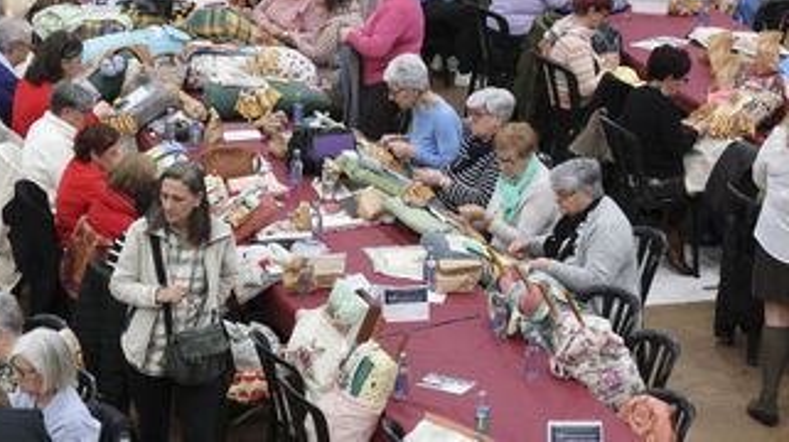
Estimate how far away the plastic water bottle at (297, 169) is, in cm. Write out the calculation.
Endpoints: (297, 148), (295, 186)
Real span ≈ 16.6 cm
Span in the image = sqrt((297 - 295)^2 + (186 - 148)^2) = 38 px
Focal length ≈ 2260 px
Distance = focal length * real span / span in the image = 2260 * 16.6 / 38 = 987.3 cm
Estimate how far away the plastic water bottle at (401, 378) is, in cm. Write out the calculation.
Endpoints: (404, 350), (400, 399)
Real span ≈ 17.1 cm
Span in the image = sqrt((404 - 400)^2 + (399 - 350)^2) = 49 px
Distance = focal length * real span / span in the image = 2260 * 17.1 / 49 = 788.7 cm
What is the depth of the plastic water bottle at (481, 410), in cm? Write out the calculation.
Endpoints: (483, 389), (481, 436)
Real span ≈ 15.9 cm
Span in the image = sqrt((483 - 481)^2 + (436 - 389)^2) = 47 px
Distance = focal length * real span / span in the image = 2260 * 15.9 / 47 = 764.6 cm
